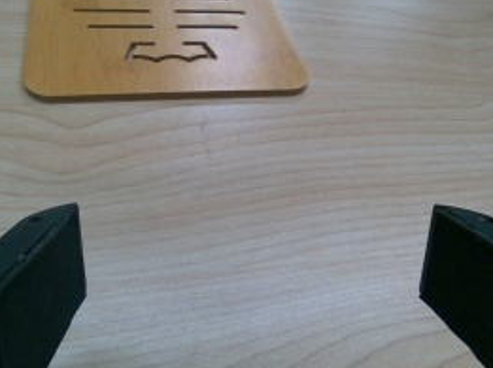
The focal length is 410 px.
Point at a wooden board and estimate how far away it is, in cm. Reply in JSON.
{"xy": [135, 34], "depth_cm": 21.5}
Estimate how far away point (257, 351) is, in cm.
13.4
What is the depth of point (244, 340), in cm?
13.6
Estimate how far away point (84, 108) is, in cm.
18.5
